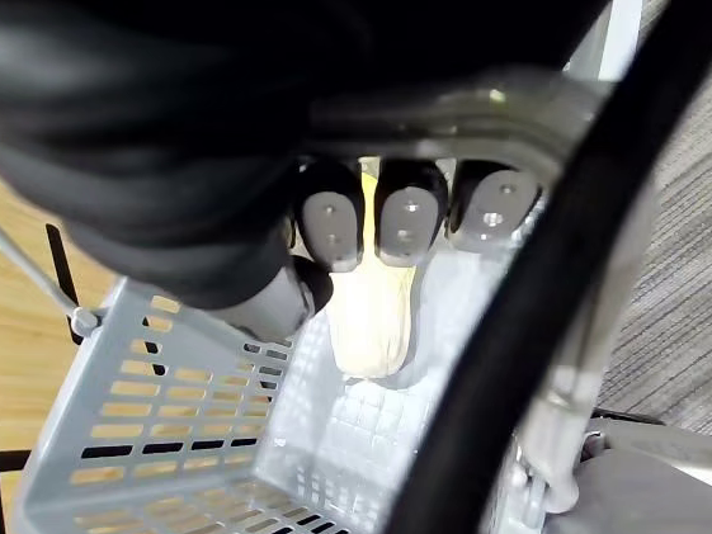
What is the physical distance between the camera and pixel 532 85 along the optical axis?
0.216ft

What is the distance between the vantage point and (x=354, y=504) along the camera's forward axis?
29.7 centimetres

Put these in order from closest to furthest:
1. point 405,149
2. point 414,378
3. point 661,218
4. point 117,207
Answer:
1. point 117,207
2. point 405,149
3. point 414,378
4. point 661,218

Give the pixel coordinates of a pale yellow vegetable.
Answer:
(372, 320)

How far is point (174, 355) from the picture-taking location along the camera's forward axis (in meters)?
0.24

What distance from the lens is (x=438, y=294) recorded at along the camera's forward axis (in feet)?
1.01

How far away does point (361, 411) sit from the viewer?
31.2cm

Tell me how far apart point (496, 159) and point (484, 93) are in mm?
15

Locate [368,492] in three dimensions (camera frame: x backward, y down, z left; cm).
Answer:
(-29.6, 17.7, -1.0)

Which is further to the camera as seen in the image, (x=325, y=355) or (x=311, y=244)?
(x=325, y=355)

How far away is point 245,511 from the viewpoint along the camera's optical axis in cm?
27.0

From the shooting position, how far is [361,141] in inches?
2.87

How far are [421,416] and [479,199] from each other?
0.795 ft

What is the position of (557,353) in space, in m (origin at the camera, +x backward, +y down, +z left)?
(-0.067, 0.015, -0.034)

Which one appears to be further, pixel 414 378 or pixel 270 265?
pixel 414 378

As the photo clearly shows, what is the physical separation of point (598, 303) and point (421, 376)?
0.24 meters

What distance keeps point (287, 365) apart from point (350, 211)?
0.860 feet

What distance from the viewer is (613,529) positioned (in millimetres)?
159
